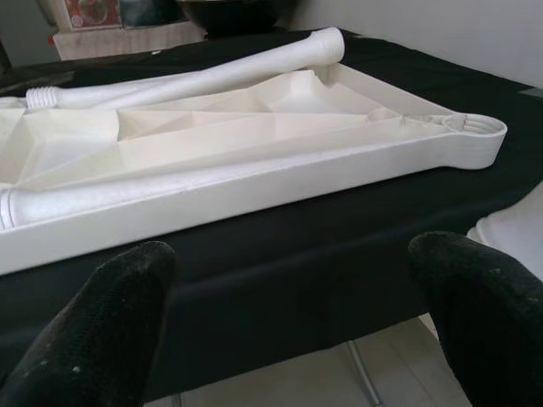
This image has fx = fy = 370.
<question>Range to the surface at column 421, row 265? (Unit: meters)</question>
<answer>0.093 meters</answer>
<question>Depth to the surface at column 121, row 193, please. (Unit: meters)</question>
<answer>0.257 meters</answer>
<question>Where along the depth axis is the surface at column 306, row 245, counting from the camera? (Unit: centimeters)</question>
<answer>26.6 centimeters</answer>
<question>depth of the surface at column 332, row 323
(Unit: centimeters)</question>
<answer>28.7 centimeters</answer>
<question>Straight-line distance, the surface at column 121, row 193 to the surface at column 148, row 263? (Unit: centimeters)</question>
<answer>18.9 centimeters</answer>
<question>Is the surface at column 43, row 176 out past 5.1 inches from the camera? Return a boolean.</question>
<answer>true</answer>
